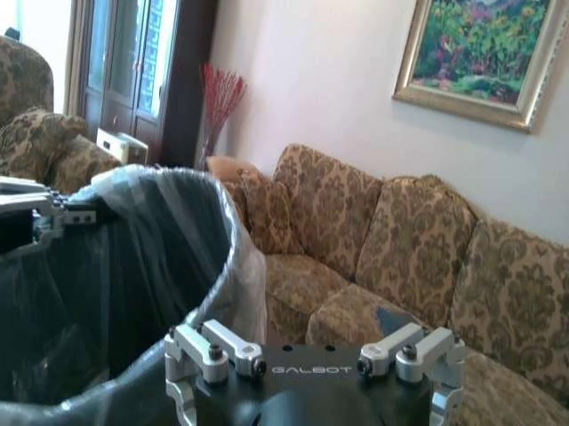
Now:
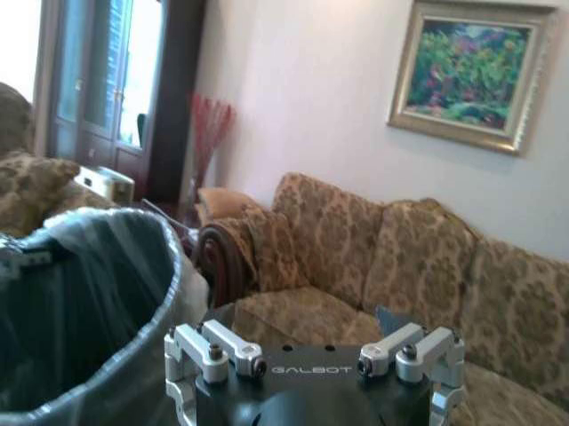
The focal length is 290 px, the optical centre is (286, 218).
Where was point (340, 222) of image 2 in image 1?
[338, 193]
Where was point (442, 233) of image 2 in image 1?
[439, 210]
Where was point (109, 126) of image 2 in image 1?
[131, 95]
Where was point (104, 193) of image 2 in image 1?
[119, 156]
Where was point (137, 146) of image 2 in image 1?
[154, 115]
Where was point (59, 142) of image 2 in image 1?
[88, 110]
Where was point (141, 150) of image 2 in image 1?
[157, 118]
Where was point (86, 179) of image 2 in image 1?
[105, 142]
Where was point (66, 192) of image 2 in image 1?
[74, 144]
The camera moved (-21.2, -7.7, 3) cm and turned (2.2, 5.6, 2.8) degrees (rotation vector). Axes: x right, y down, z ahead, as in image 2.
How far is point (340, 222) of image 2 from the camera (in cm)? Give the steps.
Match in image 1: (338, 193)
Lens distortion: small, but non-square pixels can throw off triangulation
Depth by eye ≈ 192.1 cm
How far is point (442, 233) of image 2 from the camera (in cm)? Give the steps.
Match in image 1: (439, 210)
Lens distortion: small
Without the rotation = (439, 210) rotated by (-2.2, -5.6, -2.8) degrees = (404, 215)
Shift in x = 404 − 442 = -38 px
Pixels from centre = 404 − 286 = 118 px
Depth = (focal length × move right − pixels from centre × move ahead) ÷ shift = (290 × (-21.2) − 118 × 3) ÷ (-38) = (-6148 − 354) ÷ (-38) = -6502 ÷ (-38) = 171.1 cm
